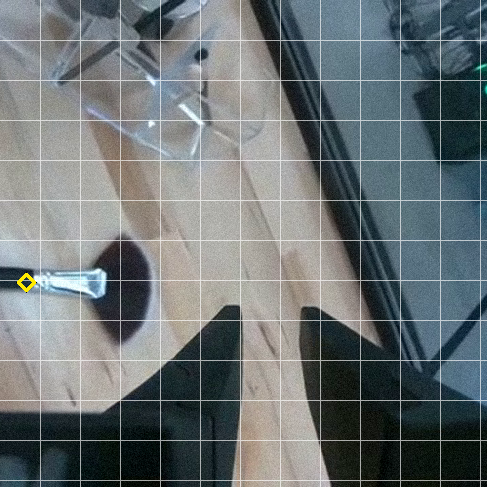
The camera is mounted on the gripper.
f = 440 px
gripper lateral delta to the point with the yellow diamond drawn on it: left 0.128 m
